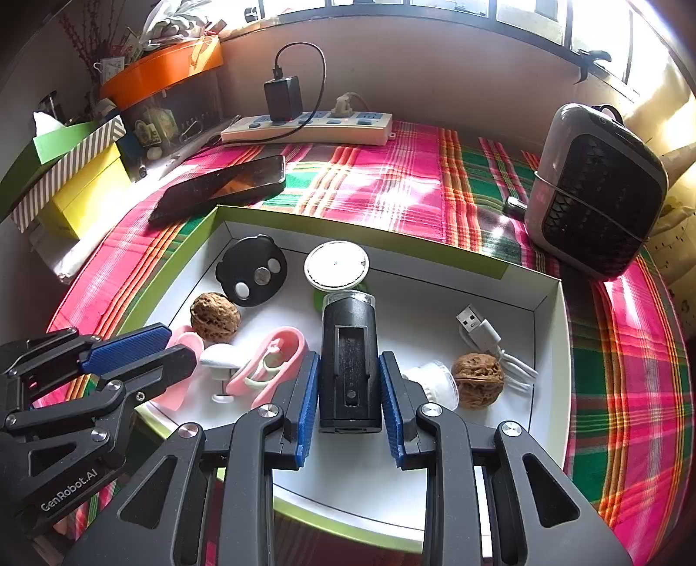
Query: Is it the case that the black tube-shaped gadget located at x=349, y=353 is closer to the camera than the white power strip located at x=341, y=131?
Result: Yes.
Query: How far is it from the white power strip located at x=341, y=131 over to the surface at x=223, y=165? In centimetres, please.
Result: 16.3 centimetres.
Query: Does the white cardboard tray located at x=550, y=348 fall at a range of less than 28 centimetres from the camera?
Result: Yes.
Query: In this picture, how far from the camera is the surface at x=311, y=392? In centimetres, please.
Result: 9.2 centimetres.
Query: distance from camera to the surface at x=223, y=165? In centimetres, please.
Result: 30.6 centimetres.
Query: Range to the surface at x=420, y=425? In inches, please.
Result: 3.0 inches.
